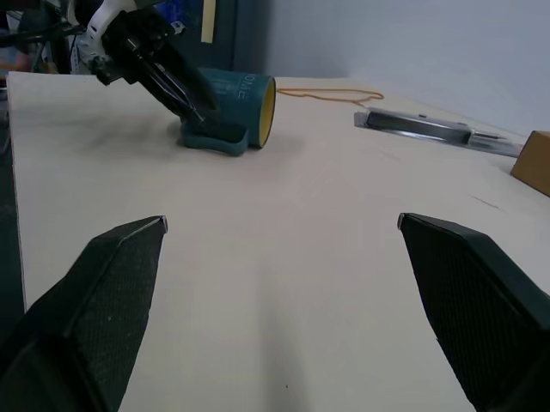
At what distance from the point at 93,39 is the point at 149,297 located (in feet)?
0.865

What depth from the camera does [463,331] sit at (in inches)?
2.78

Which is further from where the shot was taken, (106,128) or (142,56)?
(106,128)

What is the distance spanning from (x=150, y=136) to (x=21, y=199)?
15.0 cm

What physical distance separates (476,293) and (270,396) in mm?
100

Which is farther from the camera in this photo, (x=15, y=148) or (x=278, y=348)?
(x=15, y=148)

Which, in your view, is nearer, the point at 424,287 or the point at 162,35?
the point at 424,287

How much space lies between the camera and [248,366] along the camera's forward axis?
145 millimetres

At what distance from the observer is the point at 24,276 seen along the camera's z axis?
173mm

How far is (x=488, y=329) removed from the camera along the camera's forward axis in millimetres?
64

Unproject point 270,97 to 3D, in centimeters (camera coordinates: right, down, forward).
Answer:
(0.0, -11.3, 35.1)

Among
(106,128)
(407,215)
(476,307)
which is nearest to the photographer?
(476,307)

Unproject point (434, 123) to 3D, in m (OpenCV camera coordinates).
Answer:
(0.243, -0.123, 0.499)

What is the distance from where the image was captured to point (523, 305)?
5.8 centimetres

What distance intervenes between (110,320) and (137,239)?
0.85 inches

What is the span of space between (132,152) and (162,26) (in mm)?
112

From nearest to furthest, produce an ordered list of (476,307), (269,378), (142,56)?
(476,307)
(269,378)
(142,56)

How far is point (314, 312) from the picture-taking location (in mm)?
176

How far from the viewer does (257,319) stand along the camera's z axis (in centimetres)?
16.8

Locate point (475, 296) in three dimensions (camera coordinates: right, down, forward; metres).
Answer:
(0.041, 0.018, 0.067)

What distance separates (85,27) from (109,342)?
11.51 inches

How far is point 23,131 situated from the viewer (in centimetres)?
32.3

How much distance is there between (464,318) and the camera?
2.77 inches
